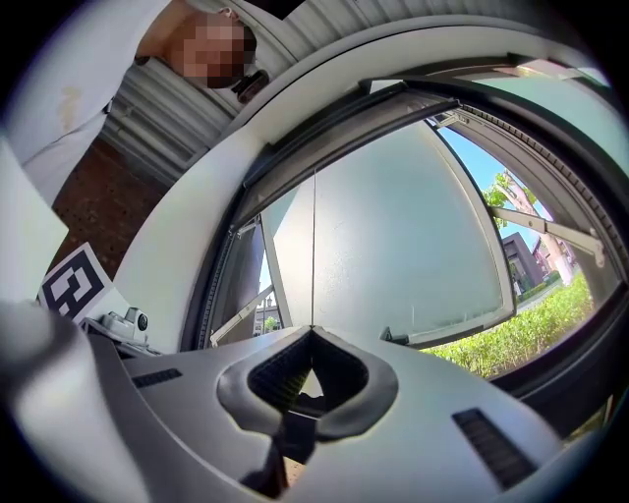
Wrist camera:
From the viewpoint, pixel <297, 127> is farther than pixel <270, 215> by approximately 289mm.
A string stretched from pixel <200, 217> to pixel <270, 215> would measure 322mm.
Of pixel <200, 217> and pixel <251, 200>, the shallower in depth is pixel <200, 217>.
Measured point to point, pixel <251, 200> and pixel <366, 268> are 575mm apart.
The distance of pixel <200, 278> from pixel <297, 127> is about 1281mm.
